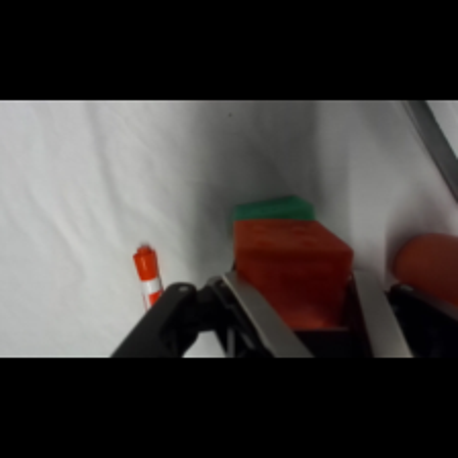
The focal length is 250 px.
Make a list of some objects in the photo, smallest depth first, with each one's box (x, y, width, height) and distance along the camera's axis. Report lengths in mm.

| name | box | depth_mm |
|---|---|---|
| green block | [233, 196, 82, 27] | 181 |
| orange round object | [395, 235, 63, 72] | 187 |
| gray metal bar | [405, 100, 53, 100] | 198 |
| orange marker | [133, 245, 29, 64] | 221 |
| orange round object | [133, 245, 26, 37] | 221 |

